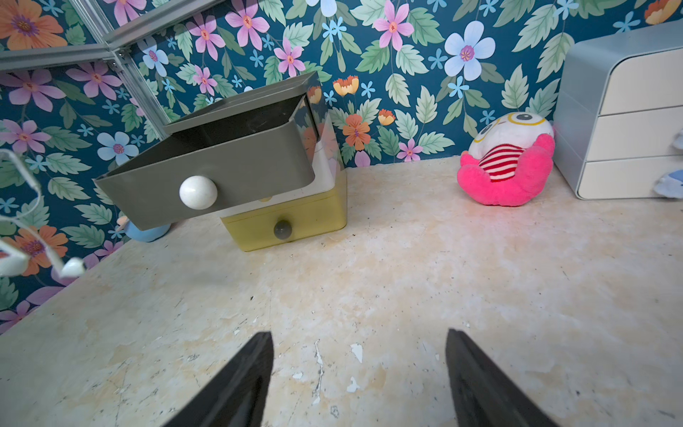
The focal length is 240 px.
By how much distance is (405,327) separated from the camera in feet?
0.827

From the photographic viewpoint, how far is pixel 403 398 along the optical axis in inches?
8.06

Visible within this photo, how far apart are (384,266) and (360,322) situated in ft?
0.265

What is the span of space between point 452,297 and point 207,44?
71.5 centimetres

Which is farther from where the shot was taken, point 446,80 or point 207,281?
point 446,80

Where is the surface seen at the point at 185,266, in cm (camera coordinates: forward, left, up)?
(44.2, 31.1, -10.1)

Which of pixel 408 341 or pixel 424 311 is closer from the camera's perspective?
pixel 408 341

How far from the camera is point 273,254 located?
405 millimetres

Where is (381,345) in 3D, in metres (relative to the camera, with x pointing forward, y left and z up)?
(0.243, -0.030, -0.131)

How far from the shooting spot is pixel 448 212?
0.380 meters

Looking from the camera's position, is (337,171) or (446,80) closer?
(337,171)

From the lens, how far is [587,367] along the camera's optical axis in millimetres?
191

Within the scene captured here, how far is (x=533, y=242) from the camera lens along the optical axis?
297 millimetres

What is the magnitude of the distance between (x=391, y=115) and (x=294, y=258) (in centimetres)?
36.5

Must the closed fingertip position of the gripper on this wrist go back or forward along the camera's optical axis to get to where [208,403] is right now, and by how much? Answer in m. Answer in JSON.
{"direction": "back", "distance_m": 0.036}

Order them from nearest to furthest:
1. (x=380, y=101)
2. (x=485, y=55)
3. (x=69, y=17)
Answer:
(x=485, y=55) < (x=380, y=101) < (x=69, y=17)

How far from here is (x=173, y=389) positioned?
0.858 feet

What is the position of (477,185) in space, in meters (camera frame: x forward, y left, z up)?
(0.349, -0.182, 0.031)

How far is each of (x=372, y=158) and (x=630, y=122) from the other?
1.417 feet

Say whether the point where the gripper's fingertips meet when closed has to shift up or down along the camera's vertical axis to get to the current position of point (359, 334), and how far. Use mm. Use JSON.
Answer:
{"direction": "down", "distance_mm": 77}

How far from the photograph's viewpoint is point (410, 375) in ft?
0.711

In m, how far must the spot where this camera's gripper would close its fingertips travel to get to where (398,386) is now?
0.157

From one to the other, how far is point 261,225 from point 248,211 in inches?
1.23

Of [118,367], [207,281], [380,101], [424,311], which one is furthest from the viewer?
[380,101]

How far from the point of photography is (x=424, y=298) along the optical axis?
27.4cm

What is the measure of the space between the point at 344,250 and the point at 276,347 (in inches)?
5.95

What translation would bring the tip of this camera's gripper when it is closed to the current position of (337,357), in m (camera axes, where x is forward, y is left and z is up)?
(0.150, 0.017, -0.092)
